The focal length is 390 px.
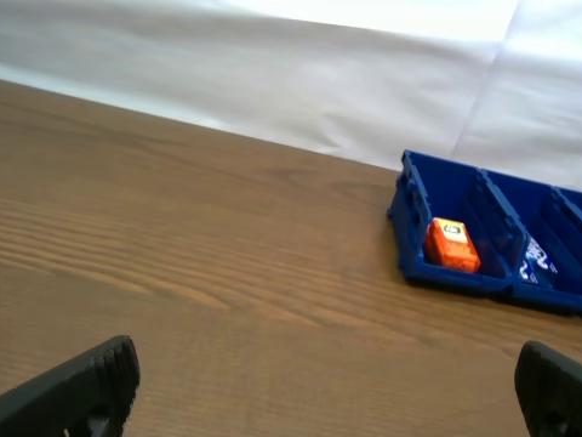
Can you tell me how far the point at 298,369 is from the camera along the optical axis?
0.942 feet

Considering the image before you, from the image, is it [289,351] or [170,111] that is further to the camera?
[170,111]

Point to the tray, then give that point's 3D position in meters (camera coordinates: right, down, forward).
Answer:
(552,248), at (0.308, 0.035, 0.440)

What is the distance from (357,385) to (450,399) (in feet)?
0.24

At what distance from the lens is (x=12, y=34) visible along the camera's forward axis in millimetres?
581

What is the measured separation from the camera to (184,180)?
477 mm

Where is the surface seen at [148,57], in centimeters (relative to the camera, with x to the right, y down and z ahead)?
(-20.1, -22.8, 57.0)

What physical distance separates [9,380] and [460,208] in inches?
18.08

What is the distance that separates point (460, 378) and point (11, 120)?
587 millimetres

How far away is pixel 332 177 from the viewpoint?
0.56 metres

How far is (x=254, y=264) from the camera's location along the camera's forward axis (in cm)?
37.4

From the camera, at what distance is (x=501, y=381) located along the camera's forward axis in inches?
12.12

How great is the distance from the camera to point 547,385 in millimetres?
77

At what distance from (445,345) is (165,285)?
0.24 metres

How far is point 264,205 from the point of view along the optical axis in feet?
1.52

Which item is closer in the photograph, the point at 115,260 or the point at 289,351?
the point at 289,351

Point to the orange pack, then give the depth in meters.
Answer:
[452,244], 0.379 meters

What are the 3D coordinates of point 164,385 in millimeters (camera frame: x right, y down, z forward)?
(-82, 109, 261)
